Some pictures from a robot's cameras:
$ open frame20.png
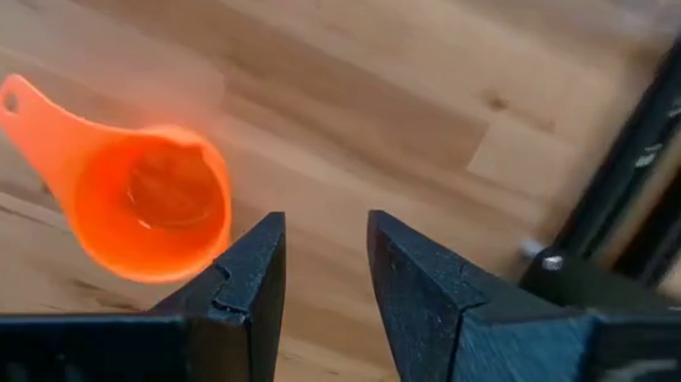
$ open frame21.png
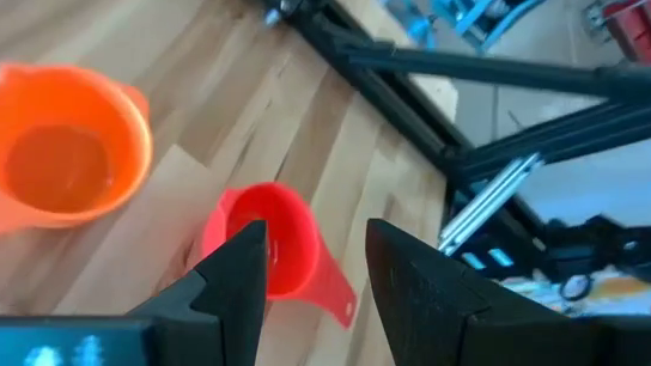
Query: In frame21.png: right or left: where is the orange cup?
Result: Left
